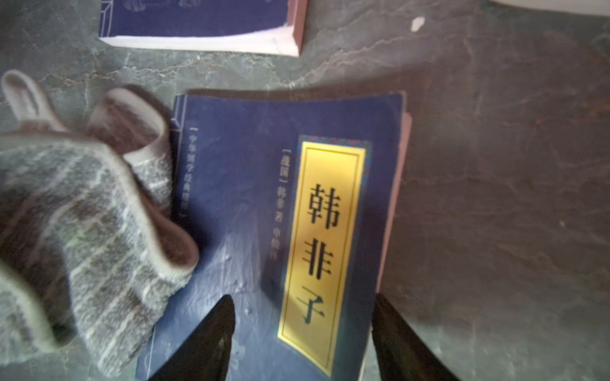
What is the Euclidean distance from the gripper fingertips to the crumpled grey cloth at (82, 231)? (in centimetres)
12.5 centimetres
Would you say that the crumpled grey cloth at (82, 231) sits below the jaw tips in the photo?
No
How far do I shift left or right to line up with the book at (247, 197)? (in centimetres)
Left 3.0 centimetres
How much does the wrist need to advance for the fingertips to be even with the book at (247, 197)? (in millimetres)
41 millimetres
